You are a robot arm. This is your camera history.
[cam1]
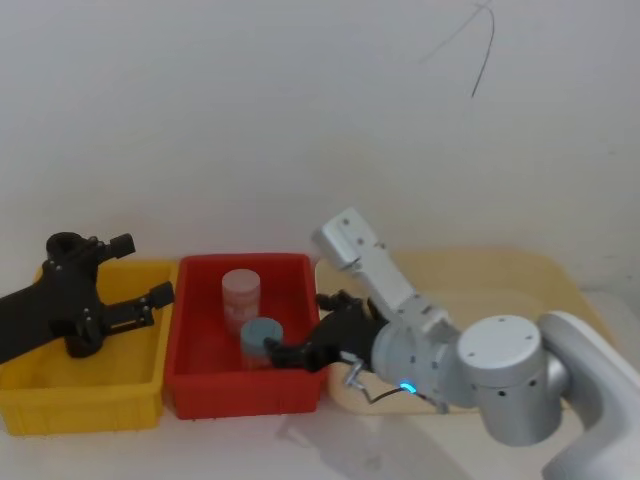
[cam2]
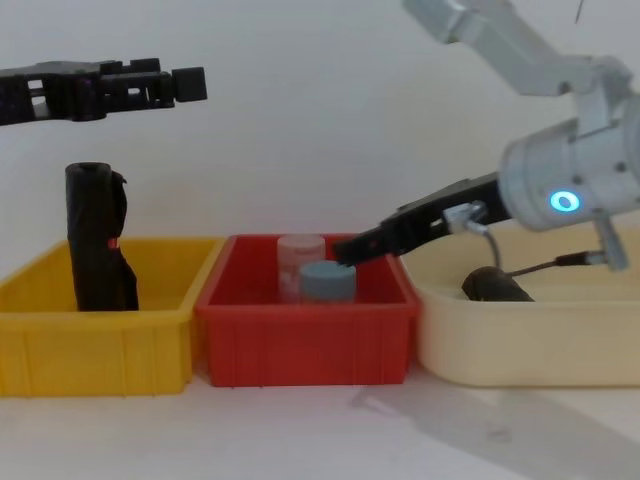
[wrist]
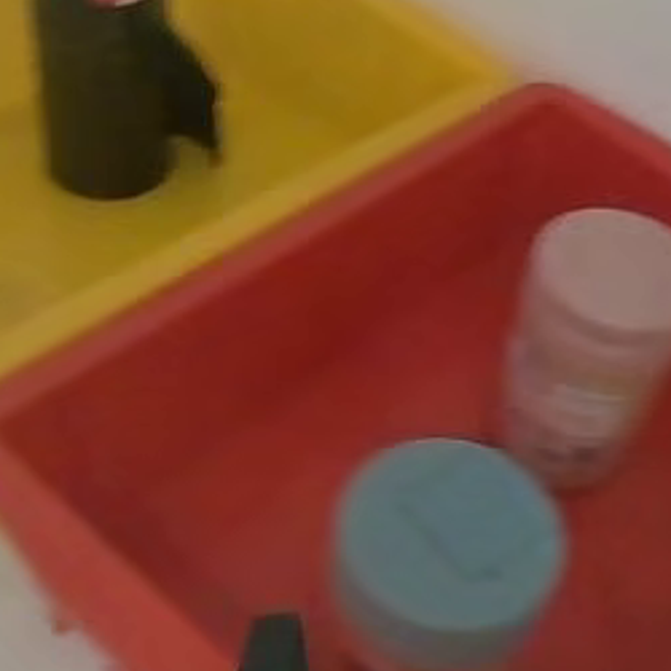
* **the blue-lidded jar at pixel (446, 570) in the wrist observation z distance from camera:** 0.222 m
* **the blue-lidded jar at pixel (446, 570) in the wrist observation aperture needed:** 0.050 m
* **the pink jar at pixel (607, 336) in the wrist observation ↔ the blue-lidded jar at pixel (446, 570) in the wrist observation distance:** 0.092 m
